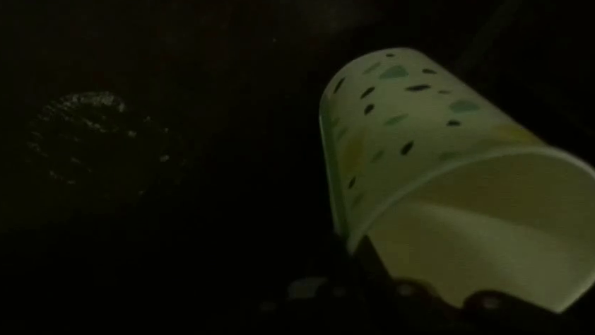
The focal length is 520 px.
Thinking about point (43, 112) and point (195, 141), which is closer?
point (43, 112)

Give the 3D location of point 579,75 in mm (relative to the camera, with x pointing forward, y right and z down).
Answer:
(290, 147, -48)

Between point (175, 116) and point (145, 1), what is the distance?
2.18 inches

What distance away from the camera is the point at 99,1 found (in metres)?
0.21

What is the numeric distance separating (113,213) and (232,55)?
0.11 meters

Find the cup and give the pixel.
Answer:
(420,116)

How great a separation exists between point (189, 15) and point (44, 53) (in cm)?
6.5

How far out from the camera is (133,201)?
27.1cm

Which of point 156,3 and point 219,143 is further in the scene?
point 219,143

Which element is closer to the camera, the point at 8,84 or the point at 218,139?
the point at 8,84

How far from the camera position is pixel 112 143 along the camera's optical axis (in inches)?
9.86

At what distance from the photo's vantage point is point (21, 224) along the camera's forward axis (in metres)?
0.26

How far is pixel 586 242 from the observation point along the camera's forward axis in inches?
6.68

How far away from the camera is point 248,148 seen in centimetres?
27.0

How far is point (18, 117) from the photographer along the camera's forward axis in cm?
23.2

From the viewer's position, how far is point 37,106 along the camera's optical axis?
0.23 metres

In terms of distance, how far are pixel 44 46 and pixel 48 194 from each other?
0.258ft

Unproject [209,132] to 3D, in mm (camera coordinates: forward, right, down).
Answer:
(260, -44, -18)
